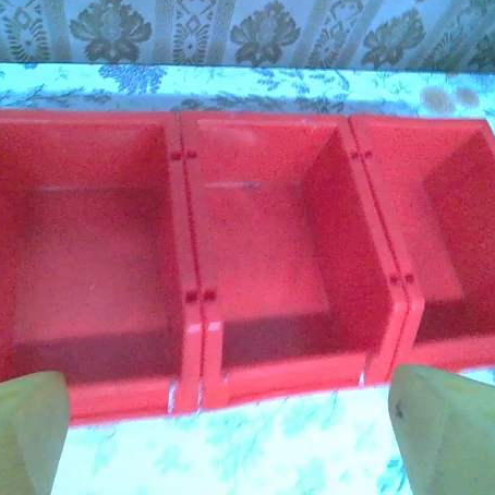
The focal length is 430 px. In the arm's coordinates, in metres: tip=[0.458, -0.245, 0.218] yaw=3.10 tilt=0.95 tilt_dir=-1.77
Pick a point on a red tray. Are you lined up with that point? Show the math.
Red tray: at (484, 288)
Spot straight below the gripper: (163, 433)
Gap right in the picture ~ 0.240 m
Gap up in the picture ~ 0.099 m
Picture right, in the arm's axes = (cos(yaw), sin(yaw)) = (cos(3.10), sin(3.10)) = (-0.999, 0.042)
Picture up, in the arm's axes = (-sin(yaw), cos(yaw)) = (-0.042, -0.999)
Move = gap right * picture right + gap up * picture up = 0.240 * (-0.999, 0.042) + 0.099 * (-0.042, -0.999) = (-0.244, -0.089) m
Goal = tip + move = (0.458, -0.245) + (-0.244, -0.089) = (0.214, -0.334) m
Length of the move = sqrt((-0.244)**2 + (-0.089)**2) = 0.260 m
Lined up (within 0.02 m)? 0.260 >= 0.02, so no
